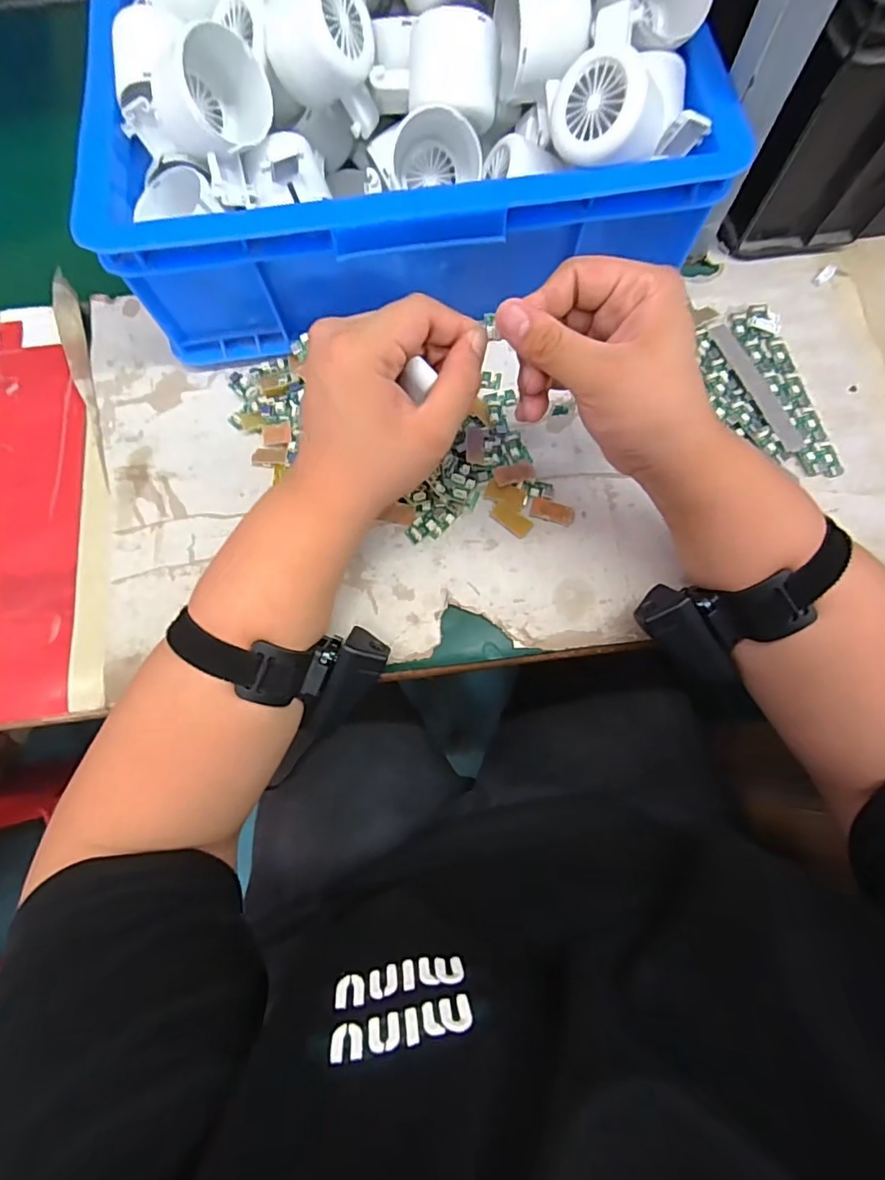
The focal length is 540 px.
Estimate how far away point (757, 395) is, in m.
0.418
